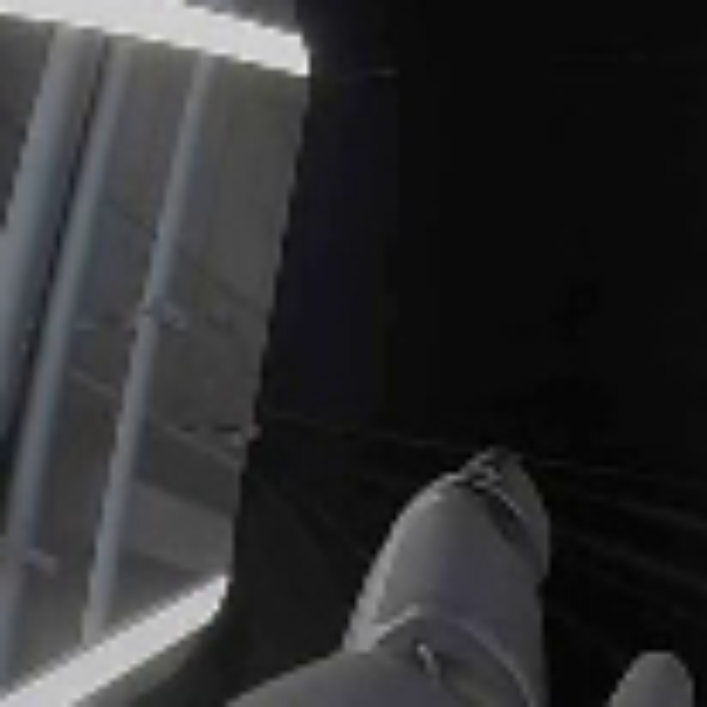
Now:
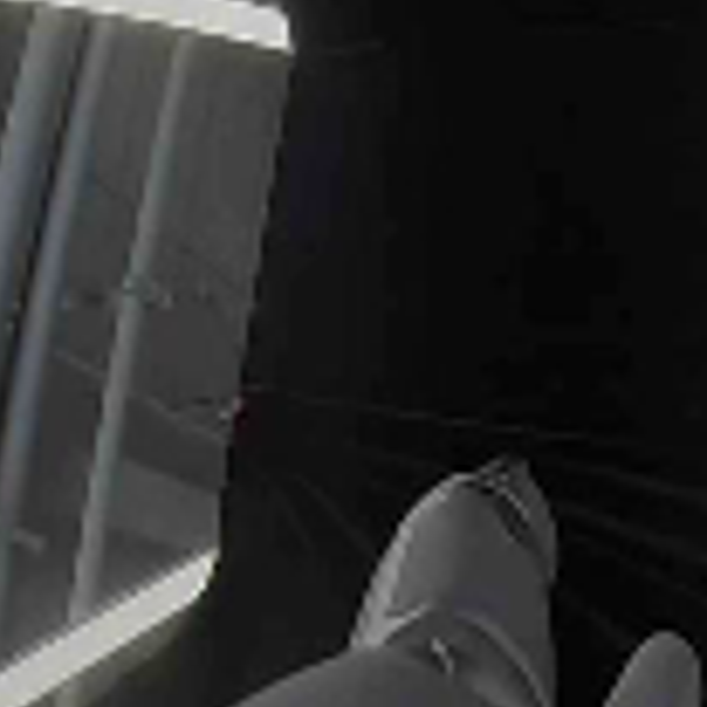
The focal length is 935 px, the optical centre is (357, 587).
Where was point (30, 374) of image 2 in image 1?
[45, 394]
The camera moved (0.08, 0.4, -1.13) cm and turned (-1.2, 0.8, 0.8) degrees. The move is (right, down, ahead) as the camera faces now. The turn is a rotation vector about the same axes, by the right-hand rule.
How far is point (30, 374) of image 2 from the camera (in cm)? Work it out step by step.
Same point in image 1: (45, 394)
Lens distortion: too large to triangulate
Depth by eye ≈ 213.2 cm
